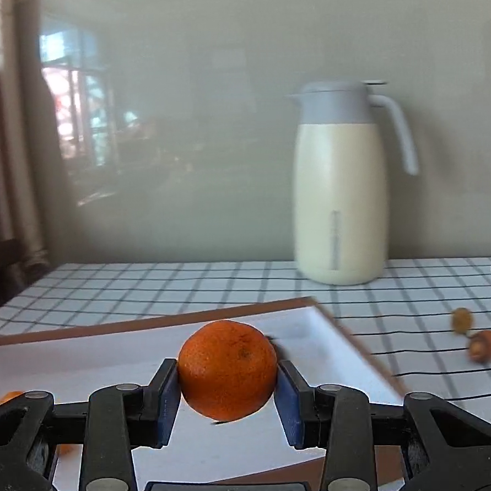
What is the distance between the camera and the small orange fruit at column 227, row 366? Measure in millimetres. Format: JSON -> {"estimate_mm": 137}
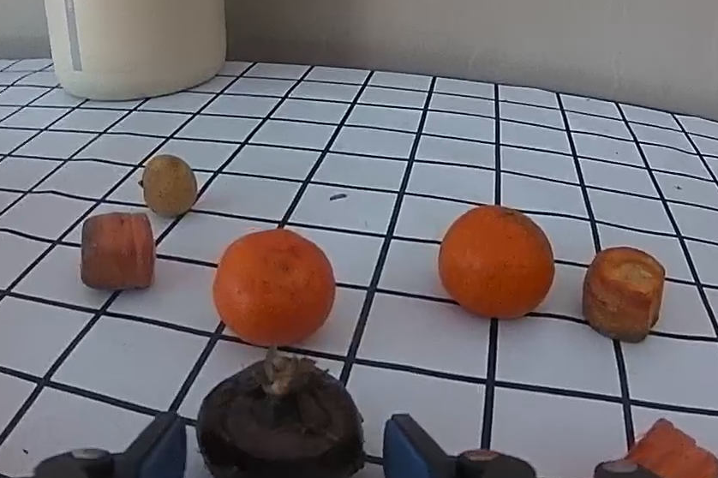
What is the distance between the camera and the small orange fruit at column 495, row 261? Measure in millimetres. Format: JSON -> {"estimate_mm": 216}
